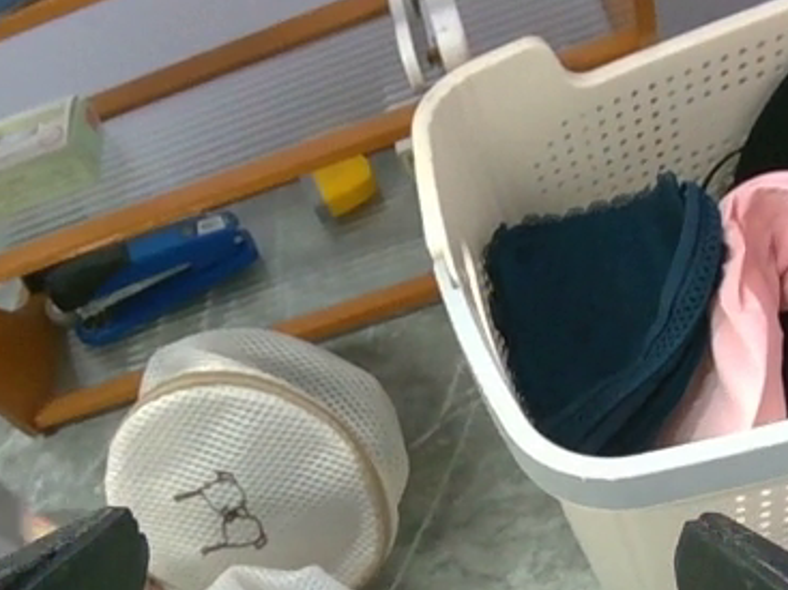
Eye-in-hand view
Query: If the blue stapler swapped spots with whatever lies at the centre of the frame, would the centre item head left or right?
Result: Left
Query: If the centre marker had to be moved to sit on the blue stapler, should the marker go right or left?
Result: Left
